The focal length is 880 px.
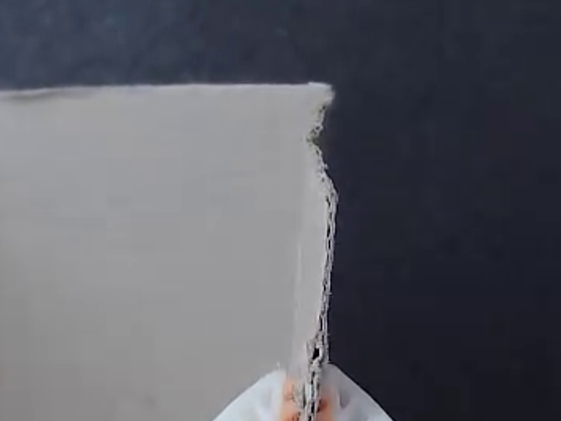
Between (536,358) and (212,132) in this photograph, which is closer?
(212,132)

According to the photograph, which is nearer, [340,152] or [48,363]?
[48,363]

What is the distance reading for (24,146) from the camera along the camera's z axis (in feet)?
0.724

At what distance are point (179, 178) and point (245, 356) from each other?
1.76 inches

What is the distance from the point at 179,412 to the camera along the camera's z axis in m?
0.195

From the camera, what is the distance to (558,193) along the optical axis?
278 millimetres

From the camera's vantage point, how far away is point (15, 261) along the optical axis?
0.718 ft

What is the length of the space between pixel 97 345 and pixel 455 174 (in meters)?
0.144

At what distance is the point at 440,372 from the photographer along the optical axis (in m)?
0.274

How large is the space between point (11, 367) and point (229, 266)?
2.72 inches

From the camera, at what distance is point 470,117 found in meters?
0.299

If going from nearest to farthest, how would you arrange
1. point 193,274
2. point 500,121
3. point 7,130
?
point 193,274, point 7,130, point 500,121

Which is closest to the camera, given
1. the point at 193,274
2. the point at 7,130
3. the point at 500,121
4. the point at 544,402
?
the point at 193,274

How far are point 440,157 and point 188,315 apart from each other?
133 mm

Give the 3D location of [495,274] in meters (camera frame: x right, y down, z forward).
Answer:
(0.070, 0.021, 0.278)

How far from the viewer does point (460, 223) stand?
0.288 metres

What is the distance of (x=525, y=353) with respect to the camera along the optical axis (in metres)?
0.265

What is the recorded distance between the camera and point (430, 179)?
29.7 cm

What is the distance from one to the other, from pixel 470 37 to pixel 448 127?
0.124 feet

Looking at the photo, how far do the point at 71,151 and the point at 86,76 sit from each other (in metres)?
0.165

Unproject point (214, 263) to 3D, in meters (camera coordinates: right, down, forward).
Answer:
(-0.015, 0.012, 0.197)

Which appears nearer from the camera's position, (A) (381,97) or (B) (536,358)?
(B) (536,358)

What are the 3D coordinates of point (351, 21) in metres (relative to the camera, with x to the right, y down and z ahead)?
(0.027, -0.074, 0.331)
